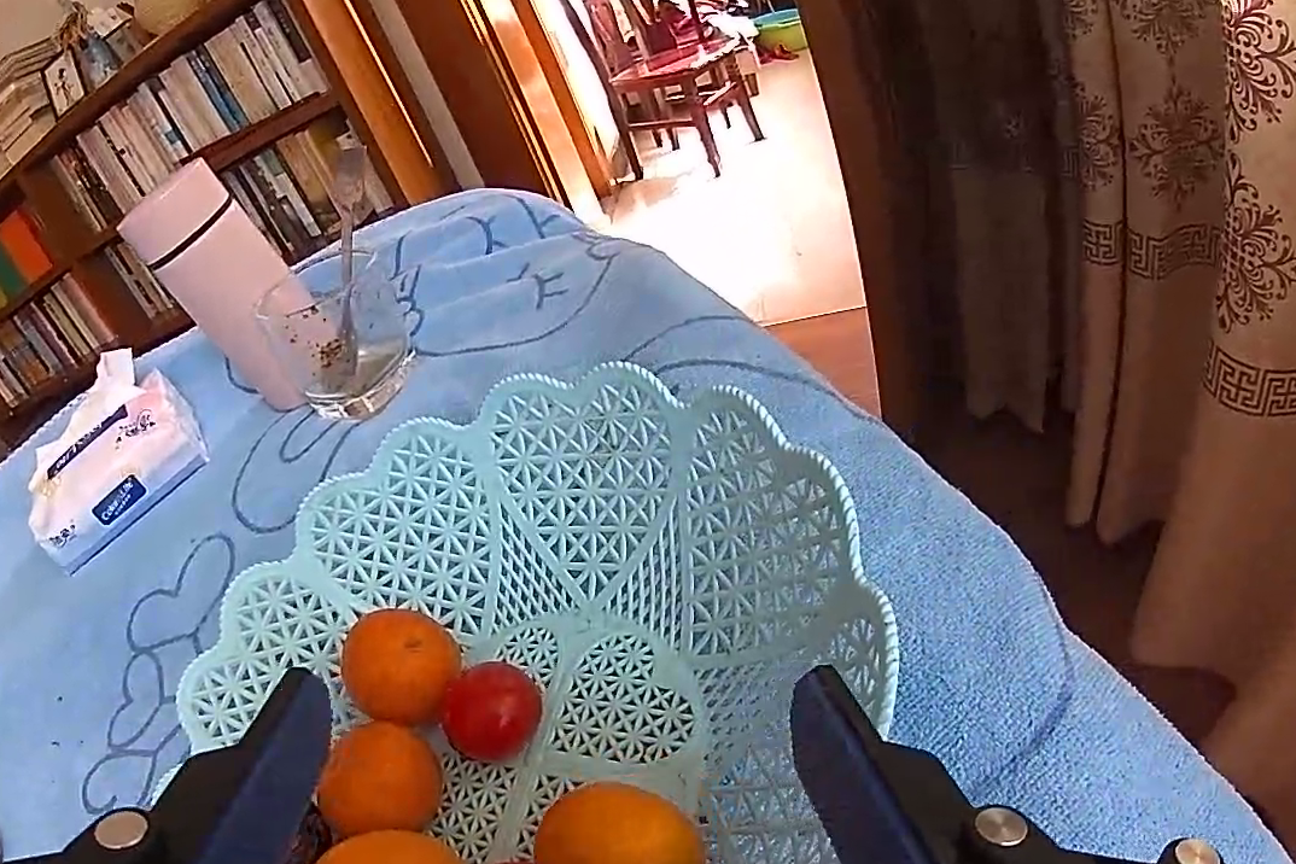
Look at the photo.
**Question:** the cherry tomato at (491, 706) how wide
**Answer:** It's about 2.9 cm across.

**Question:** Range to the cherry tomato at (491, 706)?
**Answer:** Around 20.3 cm.

